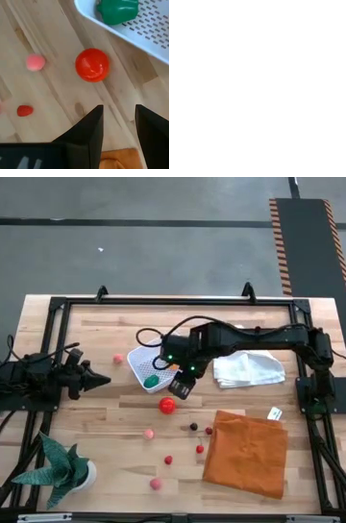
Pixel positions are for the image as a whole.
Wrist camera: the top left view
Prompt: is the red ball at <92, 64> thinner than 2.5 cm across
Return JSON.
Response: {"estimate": false}

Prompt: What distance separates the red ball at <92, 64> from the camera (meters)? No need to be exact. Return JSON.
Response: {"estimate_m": 0.23}

